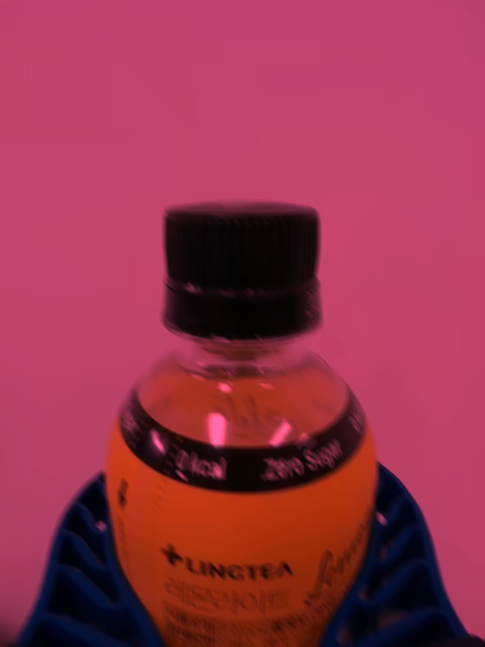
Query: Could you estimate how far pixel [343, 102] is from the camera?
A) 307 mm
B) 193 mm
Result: B
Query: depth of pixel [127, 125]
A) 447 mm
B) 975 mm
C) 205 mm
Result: C
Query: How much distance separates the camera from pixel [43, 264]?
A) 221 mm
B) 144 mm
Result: A
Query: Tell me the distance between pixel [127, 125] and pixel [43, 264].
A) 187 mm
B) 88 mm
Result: B
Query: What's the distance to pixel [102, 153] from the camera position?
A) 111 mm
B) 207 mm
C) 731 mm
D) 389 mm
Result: B
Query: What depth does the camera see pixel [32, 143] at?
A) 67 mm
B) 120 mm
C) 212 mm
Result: C
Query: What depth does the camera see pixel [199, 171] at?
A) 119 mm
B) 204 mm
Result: B
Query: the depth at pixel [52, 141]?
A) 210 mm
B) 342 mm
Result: A
